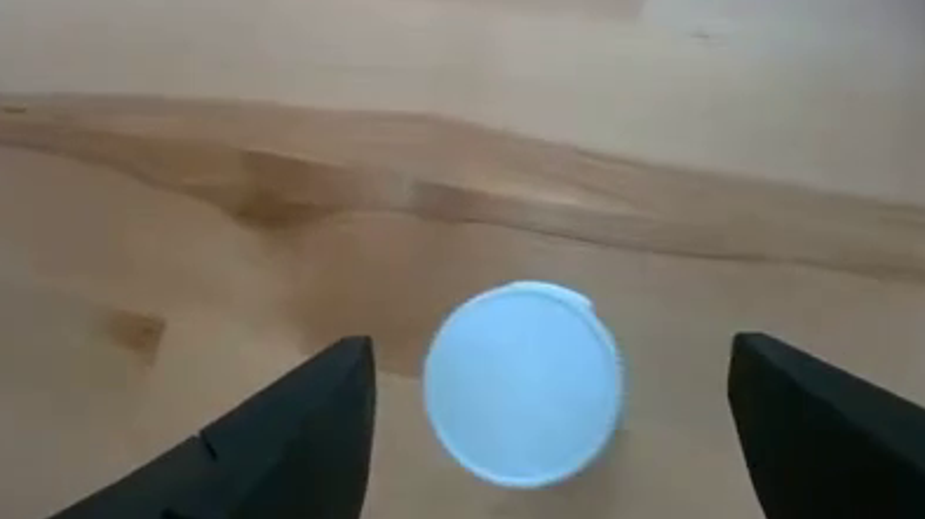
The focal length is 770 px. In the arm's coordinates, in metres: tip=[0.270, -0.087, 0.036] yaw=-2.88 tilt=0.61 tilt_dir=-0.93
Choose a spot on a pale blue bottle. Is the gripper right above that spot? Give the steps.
Pale blue bottle: at (524, 386)
Going straight down, the gripper lands at: (572, 375)
Gap right in the image ~ -0.004 m
Gap up in the image ~ -0.001 m
Image right, in the arm's axes = (cos(yaw), sin(yaw)) = (cos(-2.88), sin(-2.88)) = (-0.966, -0.259)
Image up, in the arm's axes = (-sin(yaw), cos(yaw)) = (0.259, -0.966)
Move = gap right * image right + gap up * image up = -0.004 * (-0.966, -0.259) + (-0.001) * (0.259, -0.966) = (0.004, 0.002) m
Target = tip + move = (0.270, -0.087) + (0.004, 0.002) = (0.274, -0.085) m
Distance to move = sqrt(0.004**2 + 0.002**2) = 0.004 m
Lined up (within 0.02 m)? 0.004 < 0.02, so yes
